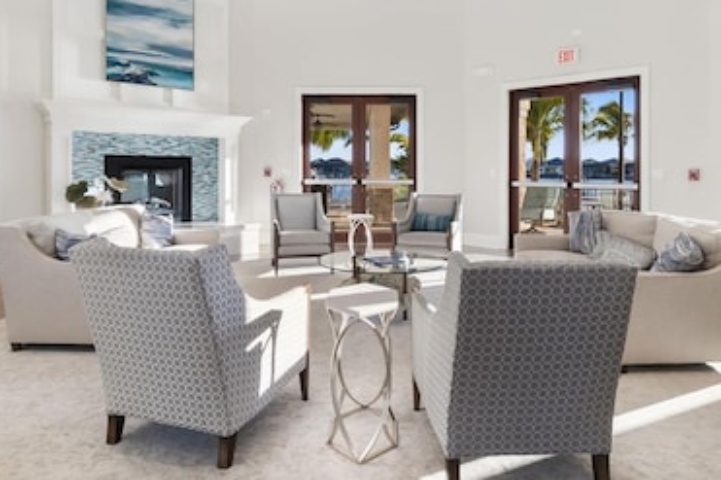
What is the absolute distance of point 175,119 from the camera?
7.78 meters

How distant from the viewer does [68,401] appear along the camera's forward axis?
3.26 metres

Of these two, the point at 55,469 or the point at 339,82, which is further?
the point at 339,82

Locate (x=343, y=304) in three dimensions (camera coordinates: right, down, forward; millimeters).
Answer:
(-145, 537, 5234)

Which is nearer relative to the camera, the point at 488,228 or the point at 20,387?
the point at 20,387

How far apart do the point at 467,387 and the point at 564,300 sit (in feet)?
1.52

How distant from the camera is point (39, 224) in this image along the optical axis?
4.21m

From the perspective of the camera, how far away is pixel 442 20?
28.0ft

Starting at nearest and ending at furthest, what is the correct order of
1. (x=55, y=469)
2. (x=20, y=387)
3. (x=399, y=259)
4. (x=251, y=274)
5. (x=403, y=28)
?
1. (x=55, y=469)
2. (x=20, y=387)
3. (x=399, y=259)
4. (x=251, y=274)
5. (x=403, y=28)

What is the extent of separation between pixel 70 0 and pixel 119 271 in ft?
19.8

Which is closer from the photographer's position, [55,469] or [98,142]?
[55,469]

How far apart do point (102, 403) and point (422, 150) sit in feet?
21.1

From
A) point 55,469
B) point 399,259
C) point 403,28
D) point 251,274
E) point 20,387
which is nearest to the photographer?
point 55,469

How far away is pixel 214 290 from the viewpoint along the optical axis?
7.79 ft

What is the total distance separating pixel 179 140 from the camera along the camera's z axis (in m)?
8.26

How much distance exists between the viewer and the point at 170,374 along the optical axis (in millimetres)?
2501

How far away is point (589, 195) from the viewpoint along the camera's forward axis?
7768 mm

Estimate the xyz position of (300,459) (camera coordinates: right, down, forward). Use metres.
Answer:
(-0.25, 0.91, 2.60)

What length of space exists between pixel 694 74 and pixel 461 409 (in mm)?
5949

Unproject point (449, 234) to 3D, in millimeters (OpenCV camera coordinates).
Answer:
(1031, -86, 6792)

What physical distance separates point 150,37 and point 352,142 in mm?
3190

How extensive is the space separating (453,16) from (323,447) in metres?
7.36

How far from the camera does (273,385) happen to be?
280 centimetres
